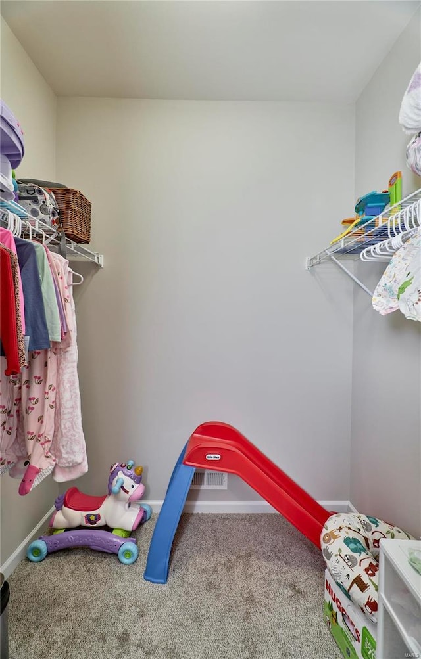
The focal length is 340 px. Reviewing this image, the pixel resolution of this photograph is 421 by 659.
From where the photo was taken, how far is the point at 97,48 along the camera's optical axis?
176 centimetres

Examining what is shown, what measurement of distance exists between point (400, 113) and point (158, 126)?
145 cm

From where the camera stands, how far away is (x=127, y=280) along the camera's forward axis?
2.16m

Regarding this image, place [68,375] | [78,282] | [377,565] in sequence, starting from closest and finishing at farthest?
[377,565], [68,375], [78,282]

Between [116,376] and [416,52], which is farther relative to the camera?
[116,376]

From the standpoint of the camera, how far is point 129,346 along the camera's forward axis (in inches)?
85.7

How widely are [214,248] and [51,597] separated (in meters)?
2.00

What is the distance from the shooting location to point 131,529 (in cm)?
184

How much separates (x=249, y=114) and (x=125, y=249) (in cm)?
117

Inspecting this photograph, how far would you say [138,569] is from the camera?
169 cm

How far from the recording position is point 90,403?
2189mm

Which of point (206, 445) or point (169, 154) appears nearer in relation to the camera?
point (206, 445)

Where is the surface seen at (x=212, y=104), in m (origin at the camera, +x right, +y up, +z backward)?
(0.01, 1.43, -2.13)

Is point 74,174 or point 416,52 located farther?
point 74,174

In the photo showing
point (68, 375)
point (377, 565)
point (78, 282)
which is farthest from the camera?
point (78, 282)

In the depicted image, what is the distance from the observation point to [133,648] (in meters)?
1.28

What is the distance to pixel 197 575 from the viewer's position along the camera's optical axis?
165 cm

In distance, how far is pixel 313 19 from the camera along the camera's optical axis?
1568mm

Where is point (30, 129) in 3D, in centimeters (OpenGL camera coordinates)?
(-99, 110, -184)

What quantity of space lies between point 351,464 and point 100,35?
2.82 metres

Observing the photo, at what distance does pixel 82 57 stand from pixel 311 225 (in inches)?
63.1

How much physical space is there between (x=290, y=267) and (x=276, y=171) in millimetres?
619

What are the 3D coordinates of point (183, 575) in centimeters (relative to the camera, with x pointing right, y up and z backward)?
(-13, -121, -165)
